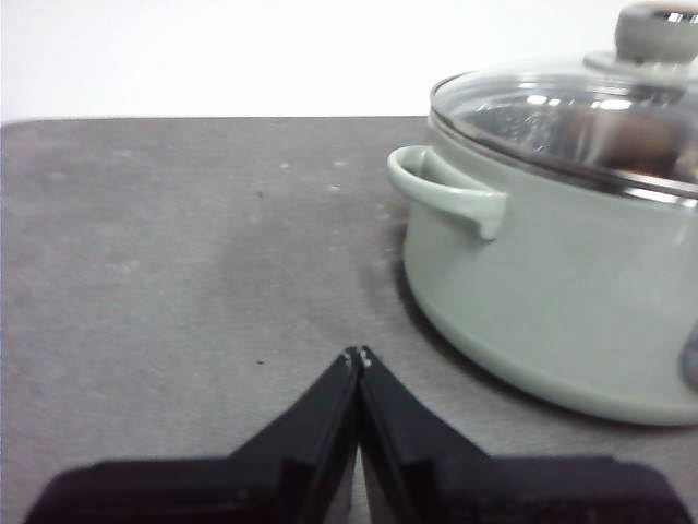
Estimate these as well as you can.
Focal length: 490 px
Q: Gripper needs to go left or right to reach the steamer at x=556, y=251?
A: Right
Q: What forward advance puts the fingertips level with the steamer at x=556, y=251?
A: 3.8 in
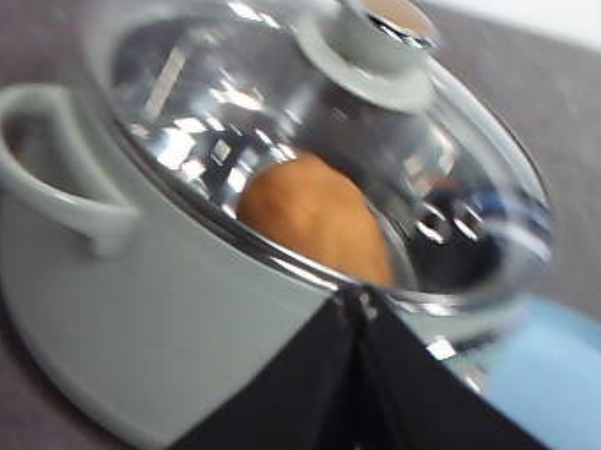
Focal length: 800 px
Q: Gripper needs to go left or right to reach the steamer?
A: Left
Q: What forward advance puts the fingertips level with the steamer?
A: 5.1 in
